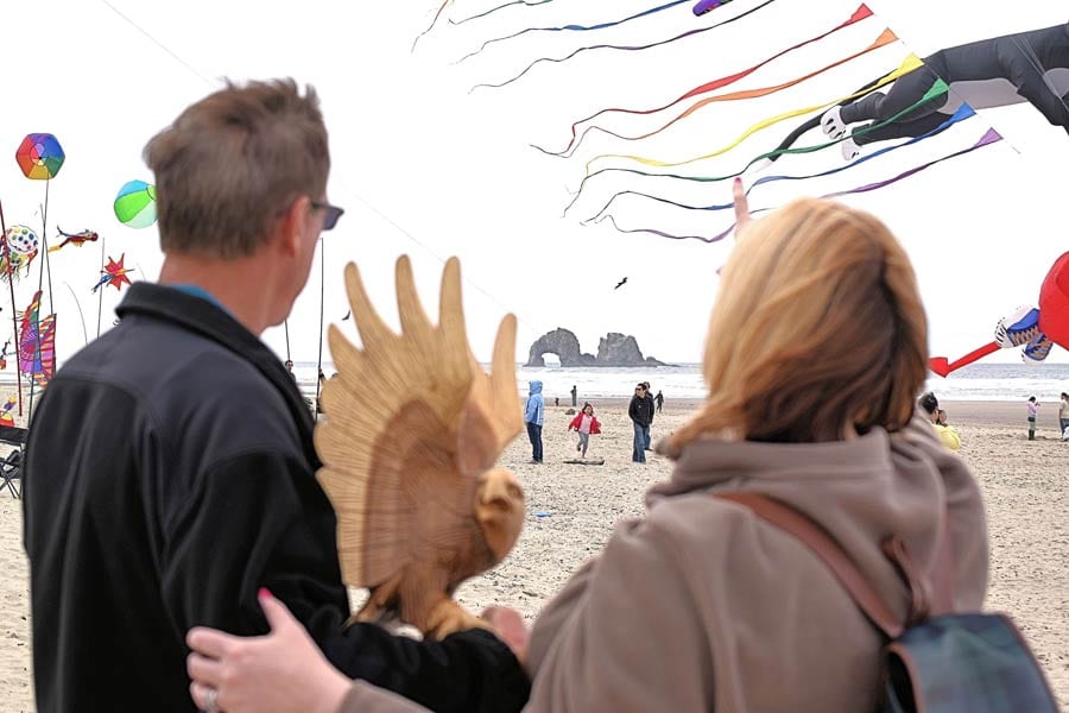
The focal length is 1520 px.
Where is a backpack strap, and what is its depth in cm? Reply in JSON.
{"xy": [826, 555], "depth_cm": 176.3}
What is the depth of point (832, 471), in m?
1.77
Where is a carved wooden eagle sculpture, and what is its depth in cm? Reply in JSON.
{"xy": [418, 456], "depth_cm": 182.6}
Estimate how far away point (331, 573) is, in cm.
180.3
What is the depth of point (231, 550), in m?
1.78
